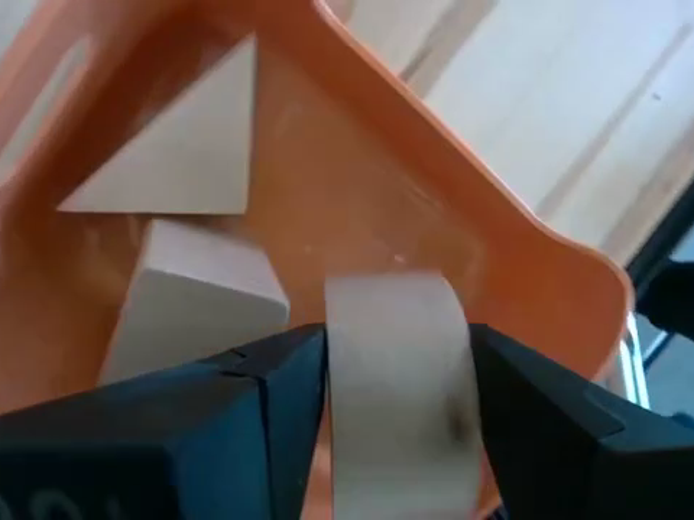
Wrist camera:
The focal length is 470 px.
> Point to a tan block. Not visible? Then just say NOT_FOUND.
column 395, row 379
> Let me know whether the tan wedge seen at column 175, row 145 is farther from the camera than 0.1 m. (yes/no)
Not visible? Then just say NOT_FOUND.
Yes.
